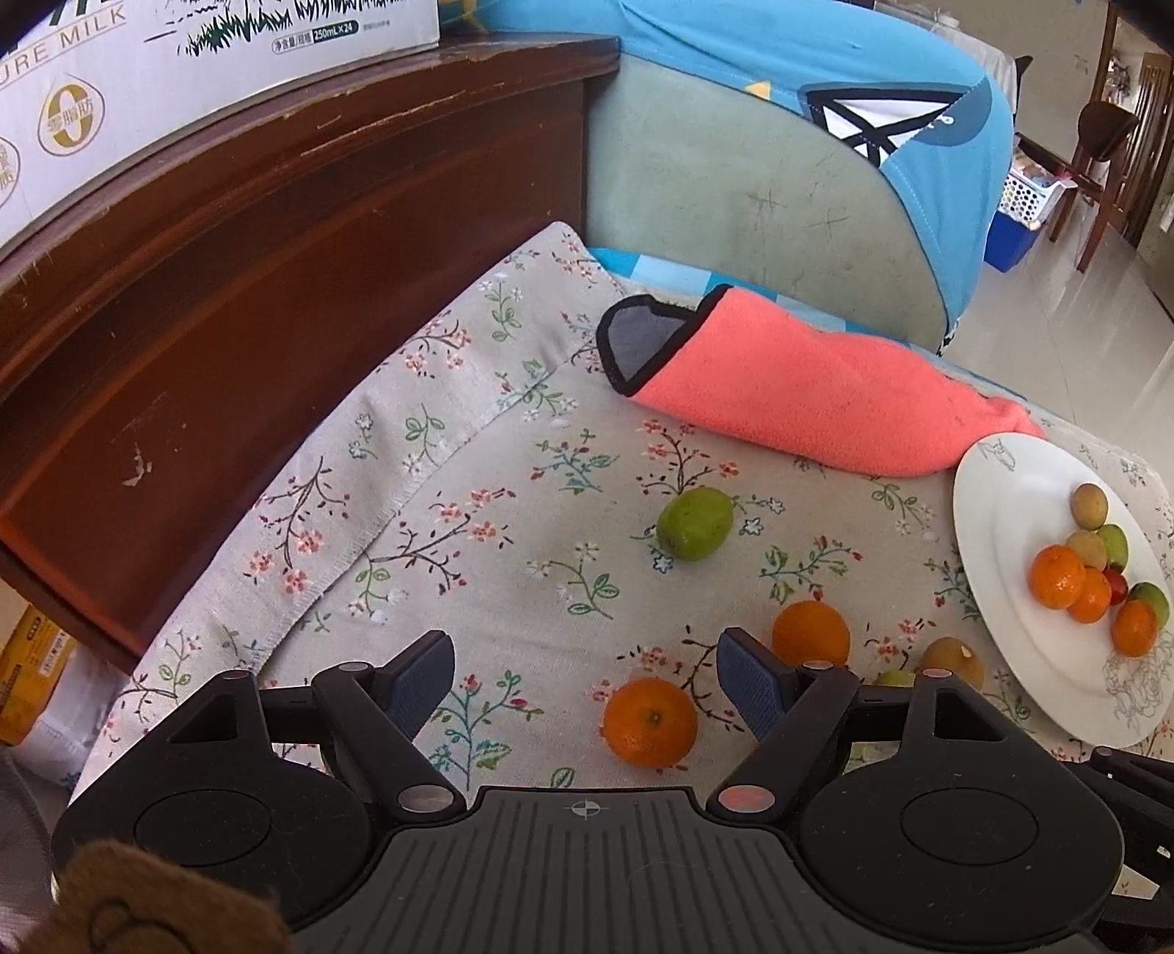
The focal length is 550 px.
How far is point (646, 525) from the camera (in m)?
0.25
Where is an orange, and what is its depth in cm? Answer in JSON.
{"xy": [650, 717], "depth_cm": 17.1}
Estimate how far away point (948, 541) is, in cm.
24.6
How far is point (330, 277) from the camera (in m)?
0.22
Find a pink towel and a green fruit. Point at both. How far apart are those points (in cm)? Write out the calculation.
Pink towel: pixel (735, 365), depth ~ 28.0 cm
Green fruit: pixel (695, 525), depth ~ 22.2 cm
Offset across the image ~ 9.0 cm
Depth offset = 28.0 - 22.2 = 5.8 cm
Straight-line distance = sqrt(offset across the image**2 + depth offset**2) = sqrt(9.0**2 + 5.8**2) = 10.7 cm
